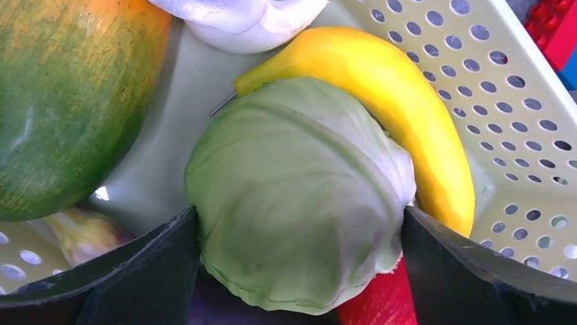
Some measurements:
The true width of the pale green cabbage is 0.08 m.
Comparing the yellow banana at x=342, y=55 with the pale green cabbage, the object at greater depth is the yellow banana.
